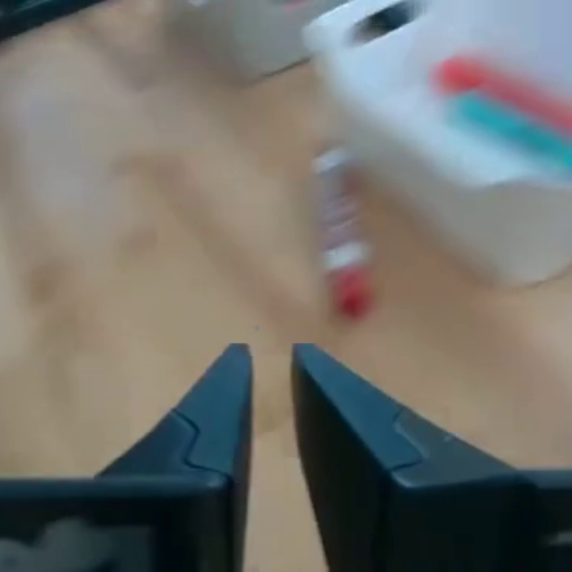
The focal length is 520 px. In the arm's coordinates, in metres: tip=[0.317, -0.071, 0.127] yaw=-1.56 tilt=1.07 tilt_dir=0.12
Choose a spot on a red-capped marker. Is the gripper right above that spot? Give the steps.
Red-capped marker: at (345, 248)
Where the gripper would land: (318, 541)
Gap right in the picture ≈ 0.031 m
Gap up in the picture ≈ 0.143 m
Picture right, in the arm's axes = (cos(yaw), sin(yaw)) = (cos(-1.56), sin(-1.56)) = (0.011, -1.000)
Picture up, in the arm's axes = (-sin(yaw), cos(yaw)) = (1.000, 0.011)
Move = gap right × picture right + gap up × picture up = 0.031 × (0.011, -1.000) + 0.143 × (1.000, 0.011) = (0.143, -0.029) m
Goal = tip + move = (0.317, -0.071) + (0.143, -0.029) = (0.460, -0.100) m
Distance to move = √(0.143² + (-0.029)²) = 0.146 m
Lined up (within 0.02 m)? 0.146 ≥ 0.02, so no
